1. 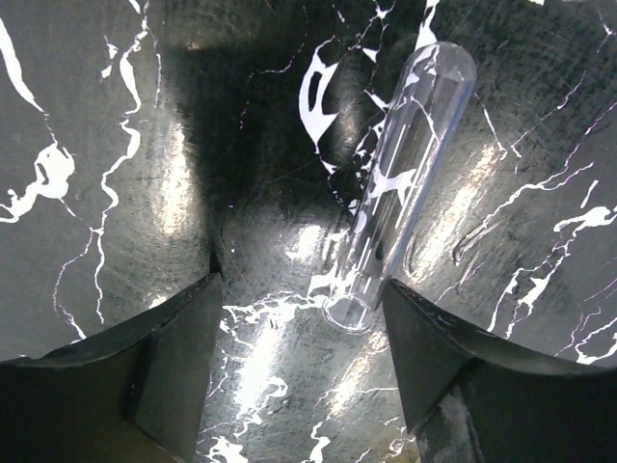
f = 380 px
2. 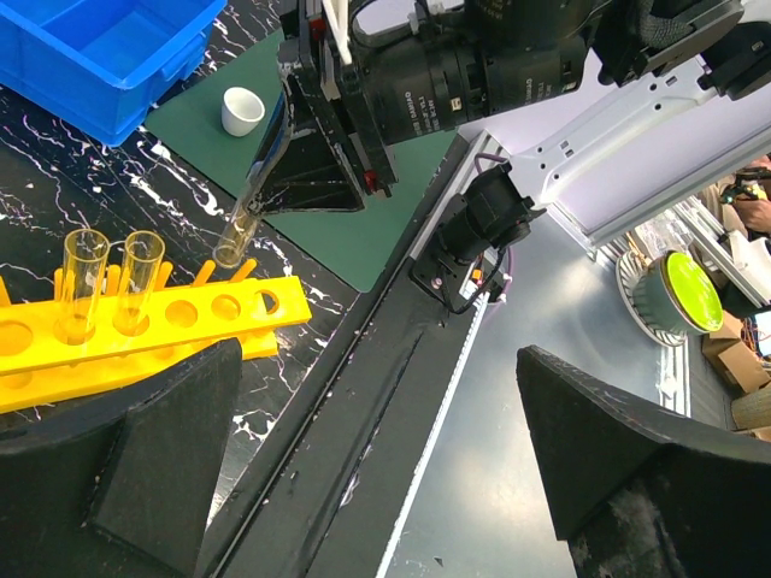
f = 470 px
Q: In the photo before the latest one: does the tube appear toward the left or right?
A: Right.
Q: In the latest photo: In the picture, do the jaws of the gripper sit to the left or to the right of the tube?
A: Right.
